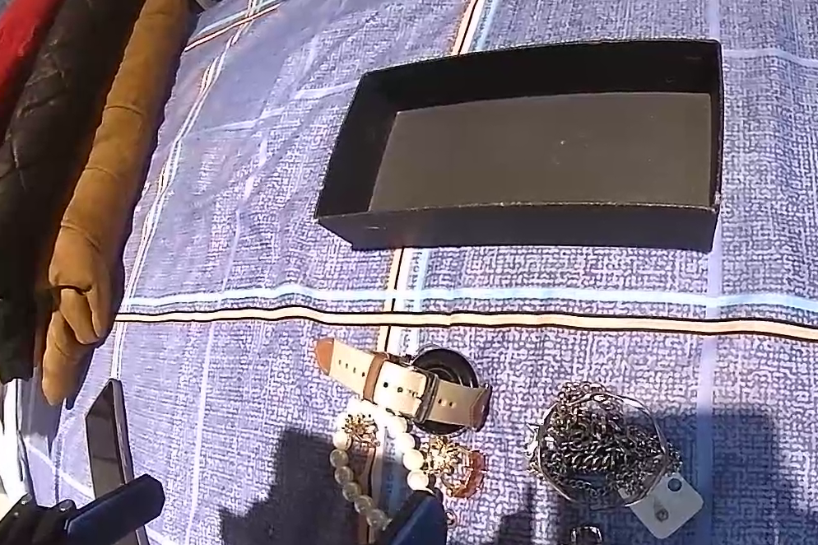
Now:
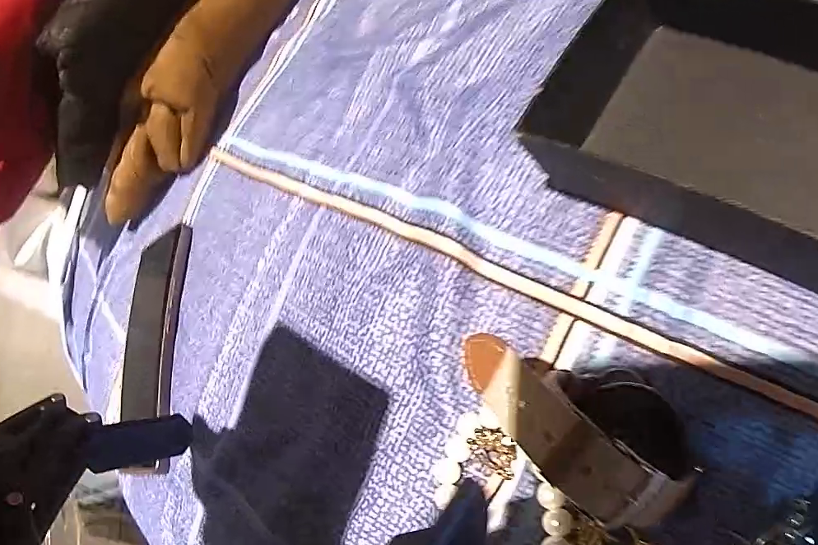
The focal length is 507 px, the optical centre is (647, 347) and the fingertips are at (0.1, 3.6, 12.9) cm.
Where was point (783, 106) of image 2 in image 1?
[491, 131]
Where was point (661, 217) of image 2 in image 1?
[424, 238]
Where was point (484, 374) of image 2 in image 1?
[327, 359]
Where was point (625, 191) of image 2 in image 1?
[396, 230]
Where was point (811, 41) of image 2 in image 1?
[493, 80]
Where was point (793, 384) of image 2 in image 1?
[536, 309]
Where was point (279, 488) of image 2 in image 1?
[241, 533]
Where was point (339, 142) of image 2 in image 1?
[211, 273]
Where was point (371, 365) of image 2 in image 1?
[275, 412]
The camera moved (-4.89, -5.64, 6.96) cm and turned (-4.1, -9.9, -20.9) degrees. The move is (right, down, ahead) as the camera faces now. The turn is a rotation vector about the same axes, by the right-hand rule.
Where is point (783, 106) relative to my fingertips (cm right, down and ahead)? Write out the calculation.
In image 1: (491, 131)
Lens distortion: too large to triangulate
Depth by eye ~ 18.3 cm
Right of the camera ~ 5.5 cm
Down from the camera ~ -9.7 cm
From the fingertips = (right, down, depth) - fingertips = (5.5, -9.7, 18.3) - (0.1, 3.6, 12.9) = (5.4, -13.3, 5.4) cm
Between the fingers? no
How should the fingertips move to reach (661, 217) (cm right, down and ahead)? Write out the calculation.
In image 1: (424, 238)
Lens distortion: too large to triangulate
Depth by eye ~ 17.4 cm
Right of the camera = (x - centre x) * depth / focal length = (661 - 647) * 17.4 / 507 = 0.5 cm
Down from the camera = (y - centre y) * depth / focal length = (217 - 347) * 17.4 / 507 = -4.5 cm
From the fingertips = (right, down, depth) - fingertips = (0.5, -4.5, 17.4) - (0.1, 3.6, 12.9) = (0.4, -8.1, 4.5) cm
Between the fingers? no
